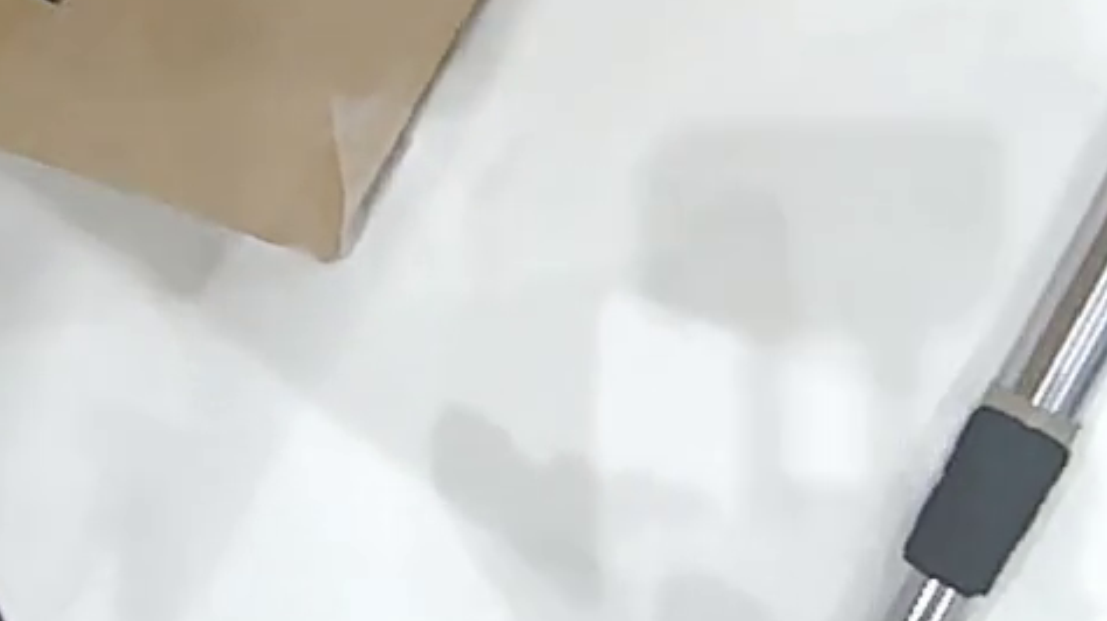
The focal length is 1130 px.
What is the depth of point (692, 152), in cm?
23.3
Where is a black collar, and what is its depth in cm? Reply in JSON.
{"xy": [993, 498], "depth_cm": 20.4}
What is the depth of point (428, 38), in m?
0.232
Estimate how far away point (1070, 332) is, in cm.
20.1
